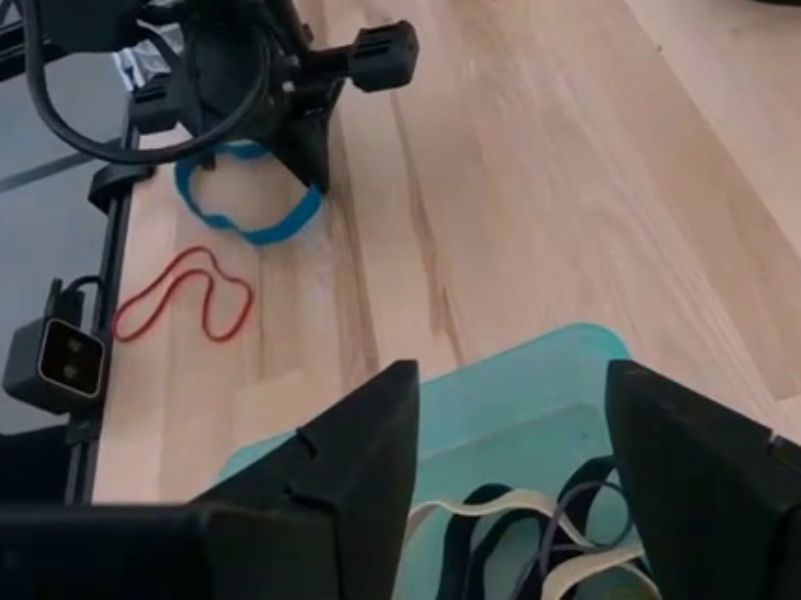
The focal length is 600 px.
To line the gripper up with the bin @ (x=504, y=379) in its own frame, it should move 1.5 cm right and 9.5 cm down.
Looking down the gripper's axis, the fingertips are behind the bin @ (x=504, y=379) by 16.6 cm.
